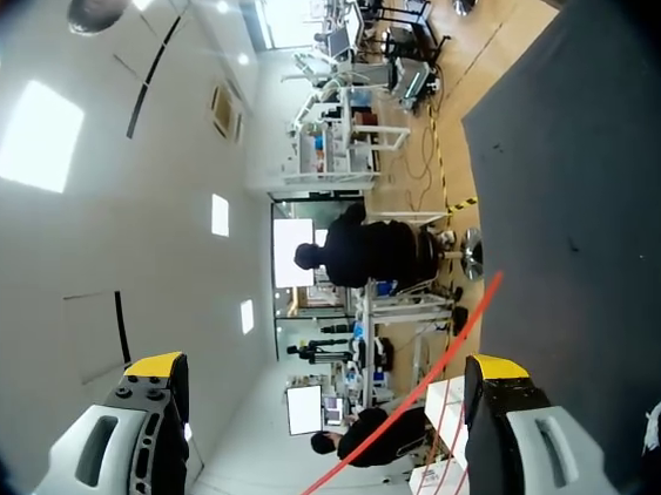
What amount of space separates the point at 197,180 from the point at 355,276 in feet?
7.855

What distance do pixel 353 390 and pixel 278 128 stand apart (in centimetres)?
443.9

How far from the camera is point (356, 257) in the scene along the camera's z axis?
1496 millimetres

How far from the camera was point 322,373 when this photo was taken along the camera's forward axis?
15.400ft

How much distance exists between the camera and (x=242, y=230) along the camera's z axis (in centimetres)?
431.6

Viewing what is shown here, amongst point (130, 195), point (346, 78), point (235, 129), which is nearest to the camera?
point (130, 195)

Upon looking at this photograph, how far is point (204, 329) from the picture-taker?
2.806 meters

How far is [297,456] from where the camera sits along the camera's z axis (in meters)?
2.300

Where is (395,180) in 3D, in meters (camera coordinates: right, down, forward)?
(0.905, -0.947, 3.303)

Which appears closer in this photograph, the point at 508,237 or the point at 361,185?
the point at 508,237

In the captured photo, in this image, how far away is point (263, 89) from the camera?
423.0 centimetres

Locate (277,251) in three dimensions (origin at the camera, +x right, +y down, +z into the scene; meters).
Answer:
(-0.461, 0.035, 2.130)

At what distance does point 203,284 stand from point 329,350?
2408 millimetres

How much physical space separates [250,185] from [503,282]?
4609 mm

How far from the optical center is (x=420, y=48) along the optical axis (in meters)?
1.596

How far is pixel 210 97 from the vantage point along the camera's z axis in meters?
2.726

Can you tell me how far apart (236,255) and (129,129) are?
2897 millimetres

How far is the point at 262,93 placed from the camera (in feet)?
13.895

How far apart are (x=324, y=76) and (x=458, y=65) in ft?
4.688

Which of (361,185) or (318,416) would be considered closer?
(318,416)

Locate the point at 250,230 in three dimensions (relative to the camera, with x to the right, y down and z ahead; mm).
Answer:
(-1589, -343, 4756)

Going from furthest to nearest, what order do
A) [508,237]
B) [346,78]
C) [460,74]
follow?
[346,78], [460,74], [508,237]

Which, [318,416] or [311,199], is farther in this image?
[311,199]
